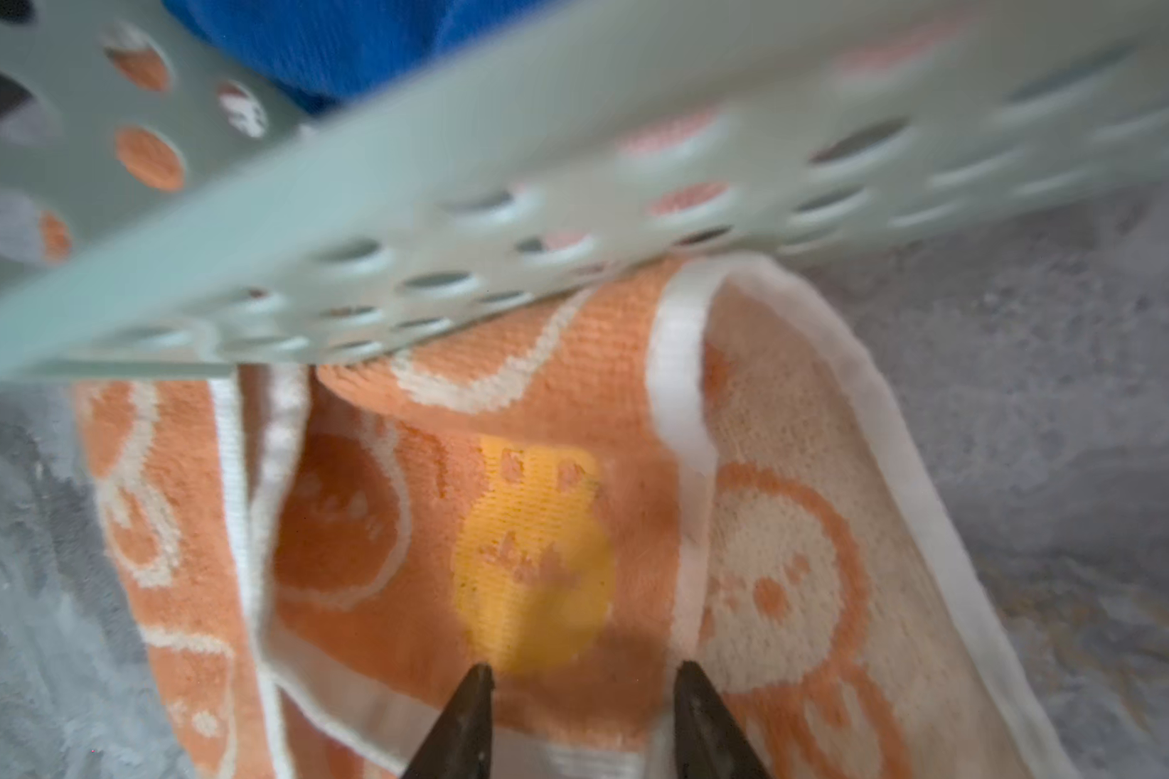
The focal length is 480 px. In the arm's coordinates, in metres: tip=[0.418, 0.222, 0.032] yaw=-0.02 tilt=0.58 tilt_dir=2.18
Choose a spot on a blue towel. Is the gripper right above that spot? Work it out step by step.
Blue towel: pixel (328, 48)
Where the gripper would land: (602, 653)
Gap right in the picture ≈ -0.041 m
Gap up in the picture ≈ 0.116 m
Picture right, in the arm's axes = (cos(yaw), sin(yaw)) = (cos(-0.02), sin(-0.02)) = (1.000, -0.020)
Picture up, in the arm's axes = (-sin(yaw), cos(yaw)) = (0.020, 1.000)
Move = gap right · picture right + gap up · picture up = -0.041 · (1.000, -0.020) + 0.116 · (0.020, 1.000) = (-0.039, 0.117) m
New position = tip + move = (0.418, 0.222) + (-0.039, 0.117) = (0.379, 0.339) m
Length of the move = √((-0.039)² + 0.117²) = 0.123 m
Lined up (within 0.02 m)? 0.123 ≥ 0.02, so no
